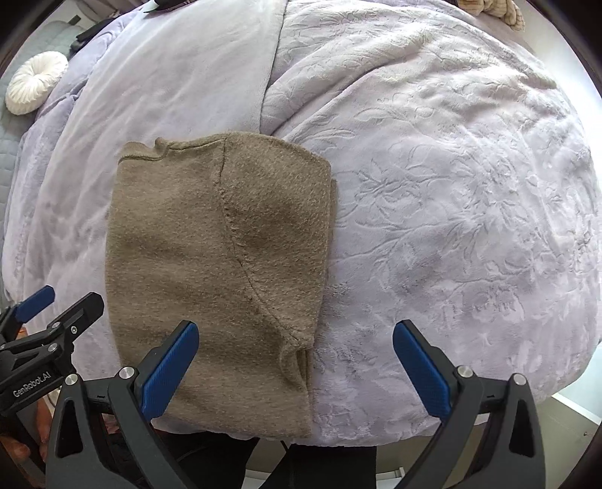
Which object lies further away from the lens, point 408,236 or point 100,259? Point 100,259
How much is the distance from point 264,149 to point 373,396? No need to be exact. Roughly 10 inches
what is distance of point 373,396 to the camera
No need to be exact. Roughly 7 inches
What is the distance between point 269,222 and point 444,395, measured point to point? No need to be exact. Roughly 6 inches
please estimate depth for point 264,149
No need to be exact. Roughly 7 inches
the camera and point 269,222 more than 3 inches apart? Yes
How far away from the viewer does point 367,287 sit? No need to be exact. Roughly 8 inches
